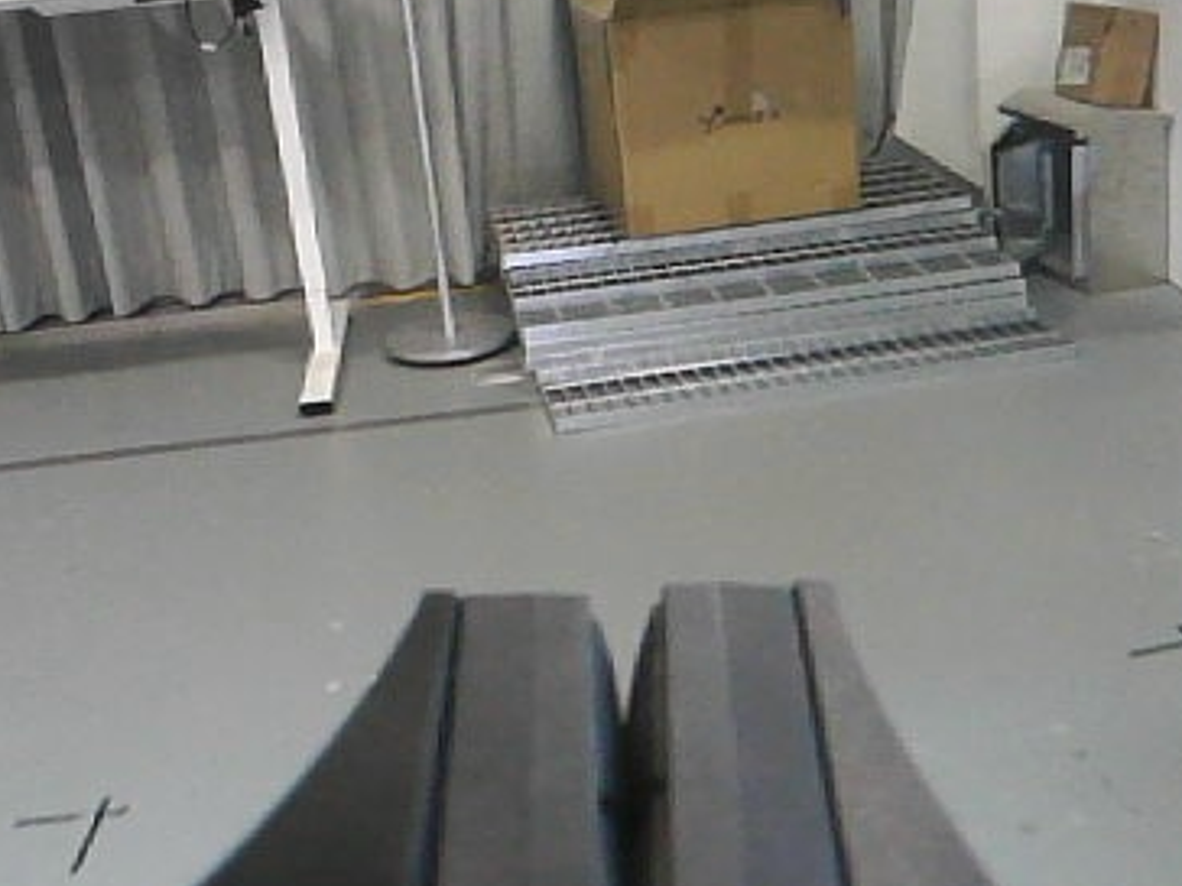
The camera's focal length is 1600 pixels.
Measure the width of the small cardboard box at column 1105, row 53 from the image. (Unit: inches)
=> 7.7
